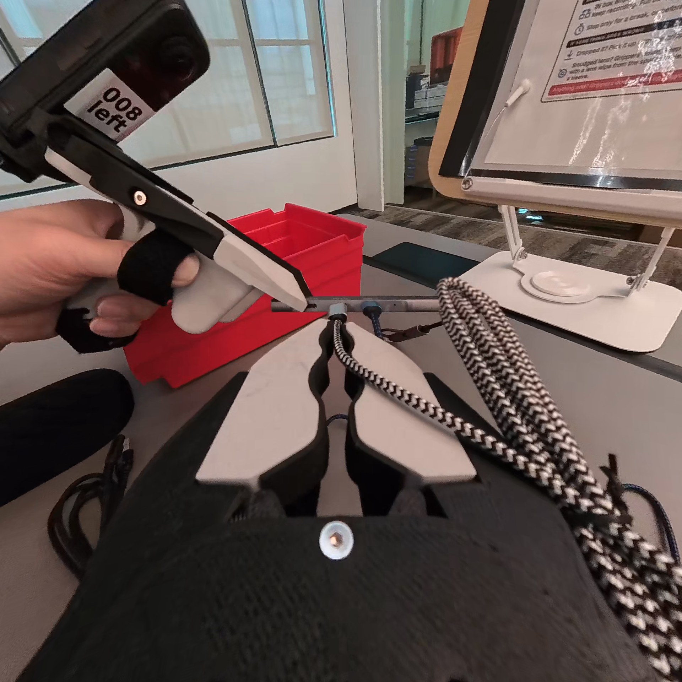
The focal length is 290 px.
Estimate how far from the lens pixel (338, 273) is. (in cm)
36.6 centimeters
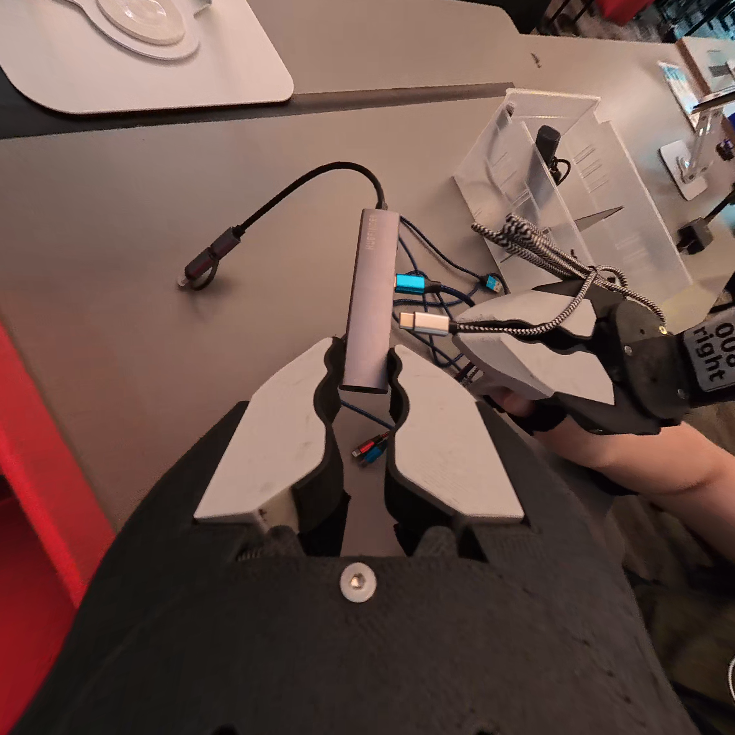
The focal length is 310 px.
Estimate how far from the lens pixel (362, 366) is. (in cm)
14.0 centimeters
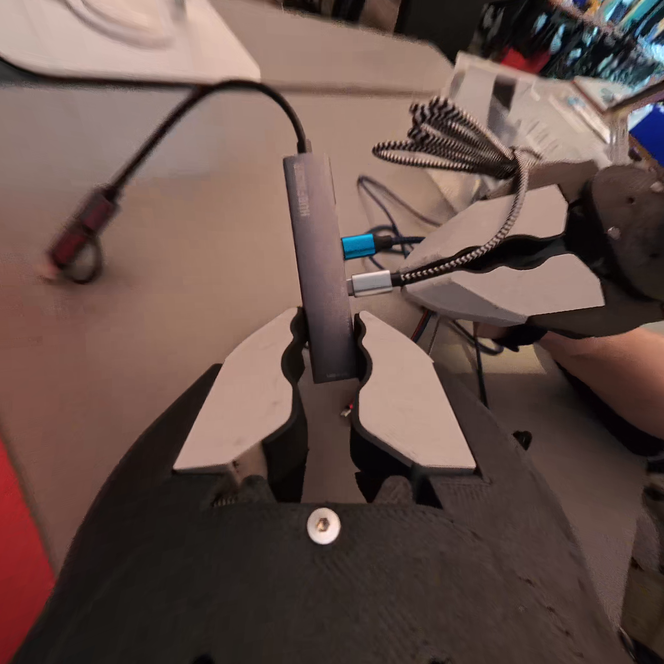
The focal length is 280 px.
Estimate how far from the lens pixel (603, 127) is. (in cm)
116.5 centimeters
